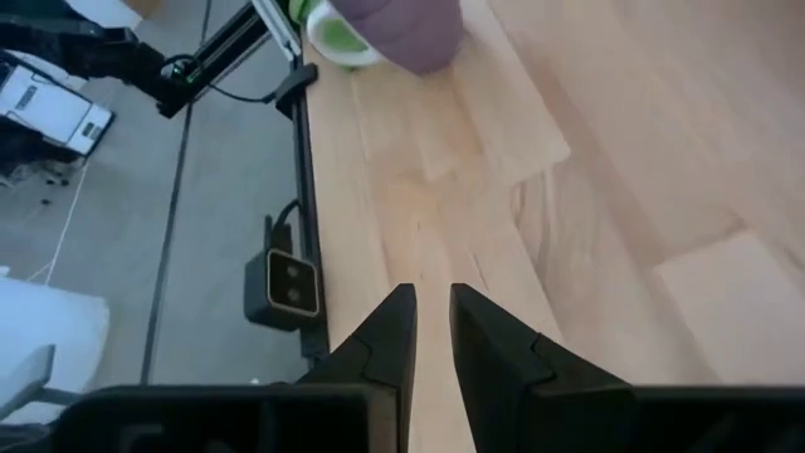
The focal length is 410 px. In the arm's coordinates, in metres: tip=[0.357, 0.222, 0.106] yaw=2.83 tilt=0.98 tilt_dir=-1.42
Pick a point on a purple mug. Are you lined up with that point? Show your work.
Purple mug: at (396, 29)
Where the gripper would land if lowered vertically: (558, 362)
Error right in the image: about -0.056 m
Error up in the image: about 0.219 m
Image right, in the arm's axes = (cos(yaw), sin(yaw)) = (cos(2.83), sin(2.83)) = (-0.952, 0.307)
Image up, in the arm's axes = (-sin(yaw), cos(yaw)) = (-0.307, -0.952)
Move = error right * image right + error up * image up = -0.056 * (-0.952, 0.307) + 0.219 * (-0.307, -0.952) = (-0.014, -0.226) m
Target = tip + move = (0.357, 0.222) + (-0.014, -0.226) = (0.343, -0.004) m
Distance to move = sqrt((-0.014)^2 + (-0.226)^2) = 0.226 m
Lined up (within 0.02 m)? 0.226 >= 0.02, so no
